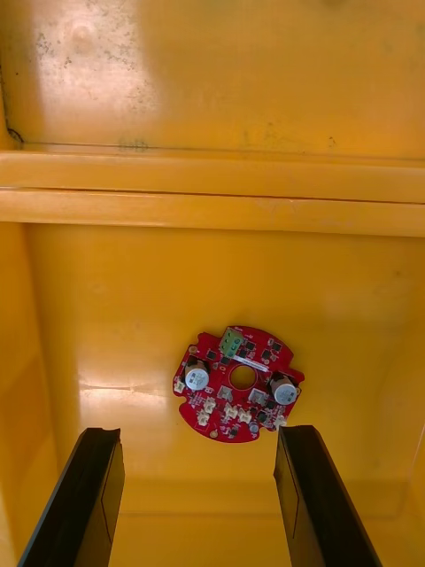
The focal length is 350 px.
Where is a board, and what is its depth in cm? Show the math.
Pixel: (238, 384)
Endpoints: (183, 358), (289, 411)
Apparent size = √((289 - 183)² + (411 - 358)²) = 119 px
Physical size ≈ 9.0 cm
Distance = focal length × physical size / apparent size = 350 × 9.0 / 119 = 26.5 cm
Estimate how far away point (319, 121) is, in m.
0.205
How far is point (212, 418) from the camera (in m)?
0.256
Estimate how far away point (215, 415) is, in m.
0.255
